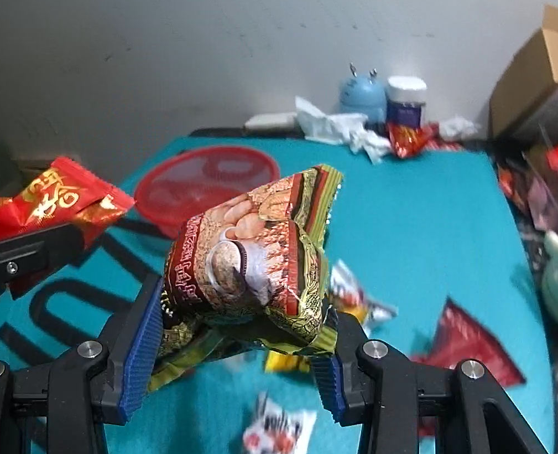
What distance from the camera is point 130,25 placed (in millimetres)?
594

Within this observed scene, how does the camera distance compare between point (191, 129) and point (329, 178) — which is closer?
point (329, 178)

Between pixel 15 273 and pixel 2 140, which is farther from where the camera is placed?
pixel 2 140

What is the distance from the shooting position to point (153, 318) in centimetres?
9.6

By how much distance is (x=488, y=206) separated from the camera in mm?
389

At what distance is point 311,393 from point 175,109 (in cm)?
66.2

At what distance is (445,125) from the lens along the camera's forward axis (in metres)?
0.52

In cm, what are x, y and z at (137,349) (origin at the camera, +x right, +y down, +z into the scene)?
(-3.5, 3.2, 7.8)

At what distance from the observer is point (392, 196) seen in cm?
43.6

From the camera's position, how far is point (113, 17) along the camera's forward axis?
1.923 feet

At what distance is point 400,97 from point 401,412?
553 millimetres

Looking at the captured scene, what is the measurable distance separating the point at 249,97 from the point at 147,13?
291mm

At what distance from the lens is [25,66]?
2.337 ft

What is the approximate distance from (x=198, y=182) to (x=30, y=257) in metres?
0.39

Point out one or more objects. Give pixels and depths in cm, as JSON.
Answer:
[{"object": "teal mat", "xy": [434, 215], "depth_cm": 39.8}]

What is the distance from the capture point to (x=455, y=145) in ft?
1.73

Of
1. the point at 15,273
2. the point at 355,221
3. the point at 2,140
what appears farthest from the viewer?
the point at 2,140

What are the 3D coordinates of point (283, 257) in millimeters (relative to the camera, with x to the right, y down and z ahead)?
(1, 8, 94)
